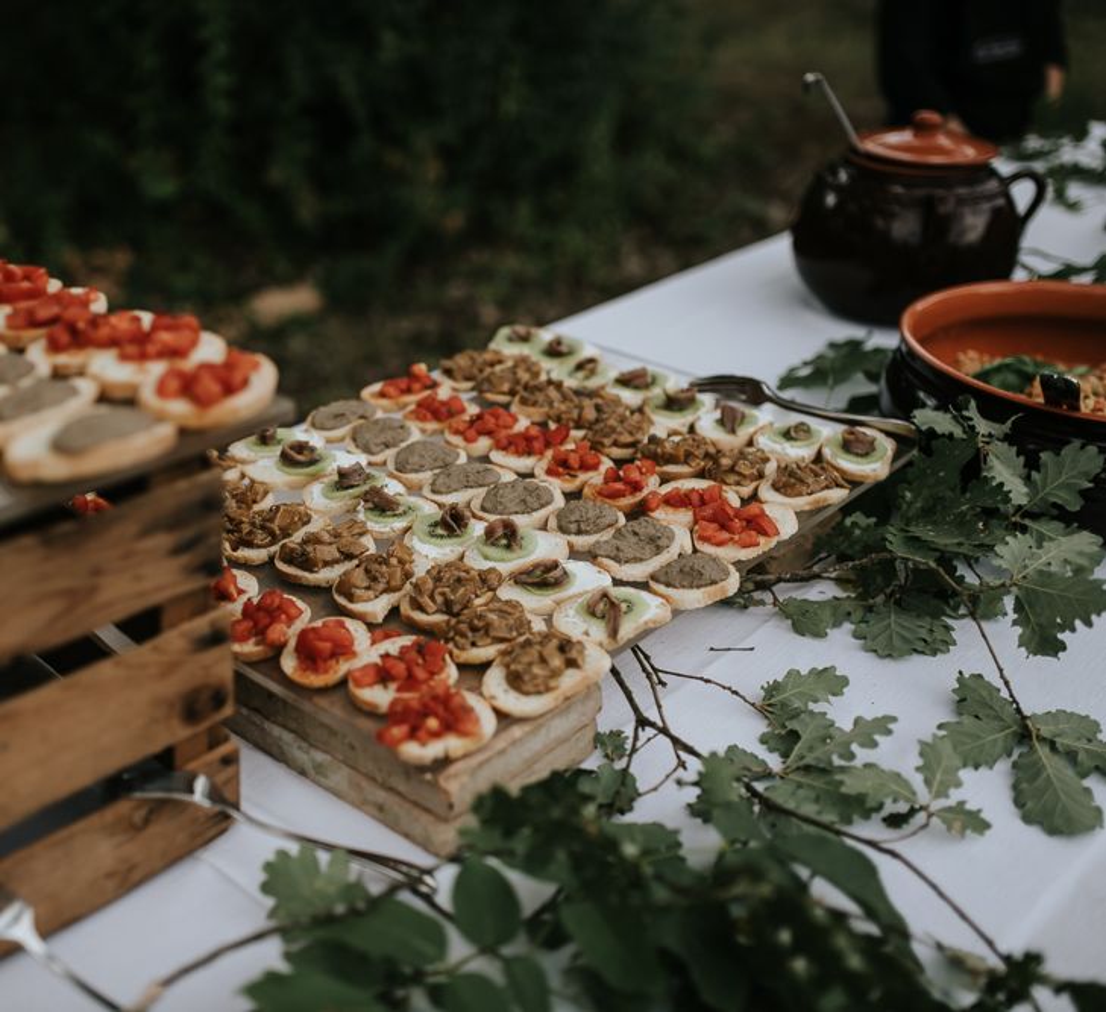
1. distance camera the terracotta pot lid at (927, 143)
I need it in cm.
166.7cm
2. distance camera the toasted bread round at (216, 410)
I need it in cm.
93.3cm
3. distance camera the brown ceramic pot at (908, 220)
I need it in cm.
162.7cm
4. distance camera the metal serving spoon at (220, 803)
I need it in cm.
99.9cm
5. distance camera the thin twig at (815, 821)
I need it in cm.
101.2cm
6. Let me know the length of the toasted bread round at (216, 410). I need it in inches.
2.8in
